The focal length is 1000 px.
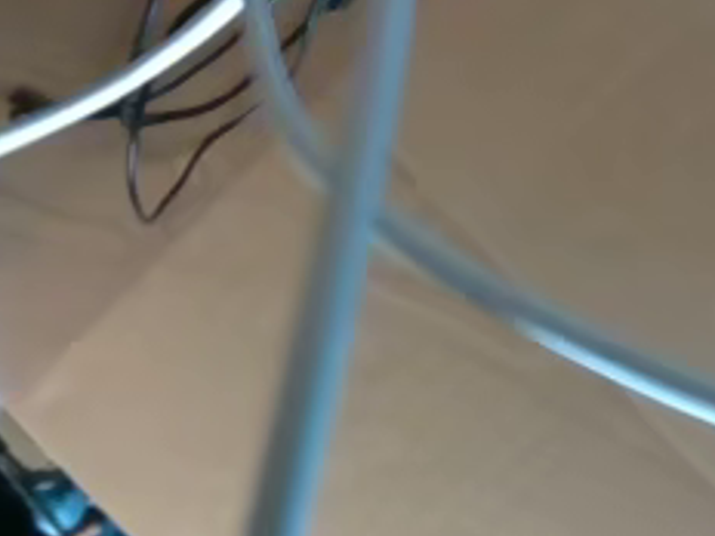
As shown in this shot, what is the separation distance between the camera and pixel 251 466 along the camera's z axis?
90.2cm

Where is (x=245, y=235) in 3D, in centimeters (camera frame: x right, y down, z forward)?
(-9.9, -2.8, 89.2)

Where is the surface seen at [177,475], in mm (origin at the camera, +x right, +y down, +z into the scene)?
(-164, 191, 912)

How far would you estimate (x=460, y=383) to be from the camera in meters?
0.87

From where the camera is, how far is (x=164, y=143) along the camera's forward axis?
0.68 meters

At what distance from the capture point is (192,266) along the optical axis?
0.90 metres

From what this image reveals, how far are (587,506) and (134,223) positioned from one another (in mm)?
450

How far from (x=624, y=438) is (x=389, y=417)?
203 millimetres

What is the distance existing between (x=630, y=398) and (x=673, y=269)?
0.12 meters

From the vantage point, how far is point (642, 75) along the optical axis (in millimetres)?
842

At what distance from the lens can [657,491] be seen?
2.788 feet

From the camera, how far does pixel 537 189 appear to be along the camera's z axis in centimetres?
86.1

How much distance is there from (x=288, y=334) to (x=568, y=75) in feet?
1.08

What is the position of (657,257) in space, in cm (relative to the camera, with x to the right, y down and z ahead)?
(25.5, -0.9, 84.6)

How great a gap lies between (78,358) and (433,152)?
1.219 feet

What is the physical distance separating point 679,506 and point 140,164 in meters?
0.53

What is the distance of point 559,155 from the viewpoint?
2.811 ft

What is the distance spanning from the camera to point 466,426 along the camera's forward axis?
0.87m
